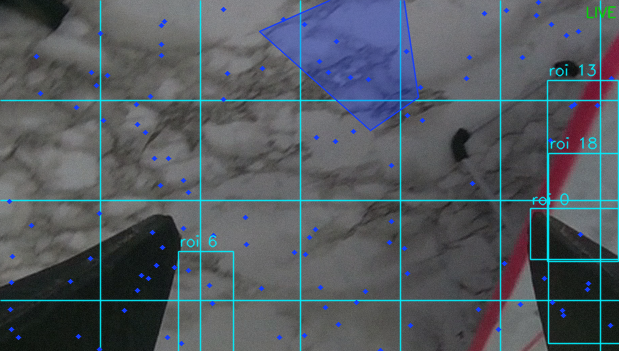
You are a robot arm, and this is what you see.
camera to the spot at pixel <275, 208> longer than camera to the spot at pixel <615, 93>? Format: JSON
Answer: {"estimate": true}
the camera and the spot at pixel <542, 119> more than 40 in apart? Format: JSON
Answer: {"estimate": false}
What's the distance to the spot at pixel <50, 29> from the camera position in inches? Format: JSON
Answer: {"estimate_in": 13.1}
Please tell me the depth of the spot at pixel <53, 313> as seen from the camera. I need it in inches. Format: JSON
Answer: {"estimate_in": 3.7}
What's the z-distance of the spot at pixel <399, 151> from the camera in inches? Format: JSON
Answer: {"estimate_in": 15.9}
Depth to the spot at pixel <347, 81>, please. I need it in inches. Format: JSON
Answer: {"estimate_in": 15.7}
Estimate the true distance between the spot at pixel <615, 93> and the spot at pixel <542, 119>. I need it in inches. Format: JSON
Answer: {"estimate_in": 12.9}
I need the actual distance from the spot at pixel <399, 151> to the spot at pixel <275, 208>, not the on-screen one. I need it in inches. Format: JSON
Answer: {"estimate_in": 3.9}
